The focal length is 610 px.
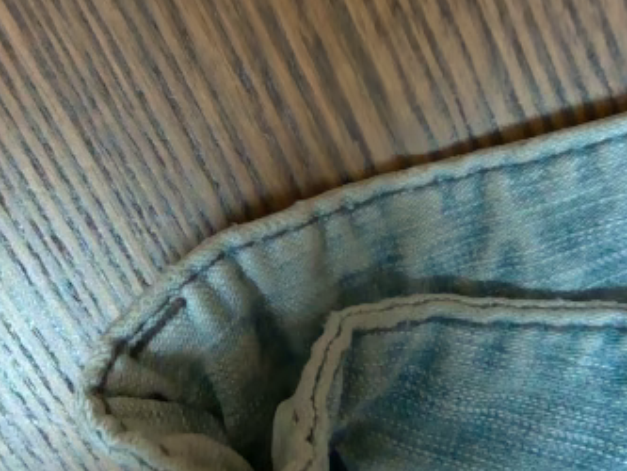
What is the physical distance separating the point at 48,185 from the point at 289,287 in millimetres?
40

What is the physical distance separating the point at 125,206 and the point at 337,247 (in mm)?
33

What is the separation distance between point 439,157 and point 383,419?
0.041m

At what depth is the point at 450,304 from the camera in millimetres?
92

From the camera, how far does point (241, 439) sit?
0.096m

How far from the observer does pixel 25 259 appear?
9.3 centimetres

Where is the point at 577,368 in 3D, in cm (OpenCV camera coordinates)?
(4.0, 2.0, 9.5)

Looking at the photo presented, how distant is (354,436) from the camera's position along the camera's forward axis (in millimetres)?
97

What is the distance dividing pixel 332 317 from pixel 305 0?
4.5 centimetres

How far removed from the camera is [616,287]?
3.65 inches

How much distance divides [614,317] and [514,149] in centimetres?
3.0

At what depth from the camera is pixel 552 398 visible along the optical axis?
0.096 metres

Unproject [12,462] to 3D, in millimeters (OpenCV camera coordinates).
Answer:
(-53, 40, 103)

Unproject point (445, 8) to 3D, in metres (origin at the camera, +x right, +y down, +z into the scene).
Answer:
(0.018, -0.031, 0.084)

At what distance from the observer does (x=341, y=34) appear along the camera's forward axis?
0.085 meters

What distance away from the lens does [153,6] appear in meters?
0.084

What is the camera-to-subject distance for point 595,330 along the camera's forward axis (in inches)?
3.68

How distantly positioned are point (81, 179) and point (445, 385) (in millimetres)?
64
